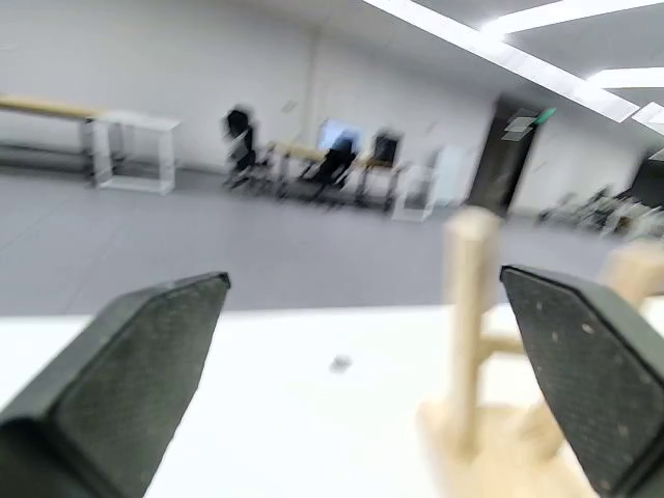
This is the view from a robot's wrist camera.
- Find the difference in distance from the camera, the surface at (329, 362) versus the surface at (635, 317).
(A) 0.203 metres
(B) 0.363 metres
(C) 0.064 metres
(D) 0.114 metres
- (B) 0.363 metres
- Find the difference in distance from the camera, the surface at (171, 414) versus the surface at (80, 371).
- 0.022 metres
- how far away is the surface at (171, 414) from the surface at (329, 362)
(A) 0.366 metres
(B) 0.636 metres
- (A) 0.366 metres
- depth from camera for the surface at (180, 396)
(A) 0.036 metres
(B) 0.075 metres
- (B) 0.075 metres
- Give me the range from the camera to the surface at (130, 436).
(A) 0.058 metres
(B) 0.030 metres
- (A) 0.058 metres
- How far back from the lens is the surface at (142, 475)?
(A) 0.087 metres
(B) 0.062 metres
- (B) 0.062 metres
- Find the real distance, not the image one, between the surface at (180, 396) and the surface at (130, 436).
- 0.017 metres
